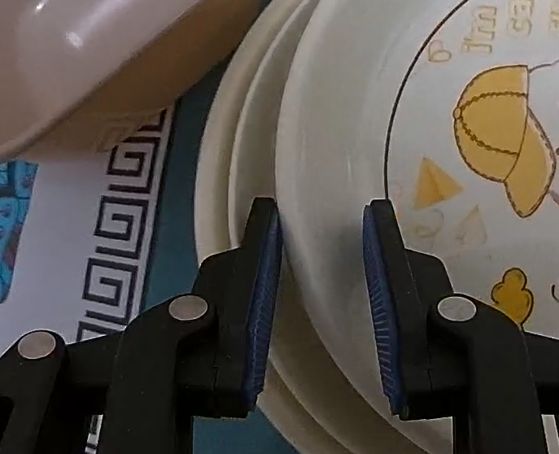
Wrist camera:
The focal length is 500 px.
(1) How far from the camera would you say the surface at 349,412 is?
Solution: Its depth is about 118 millimeters.
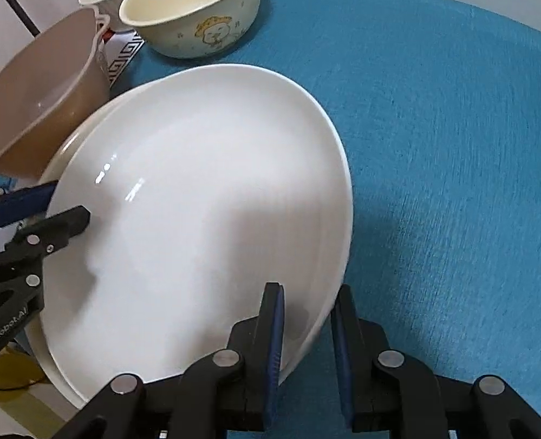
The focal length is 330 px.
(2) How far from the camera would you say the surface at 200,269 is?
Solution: Its depth is about 142 millimeters.
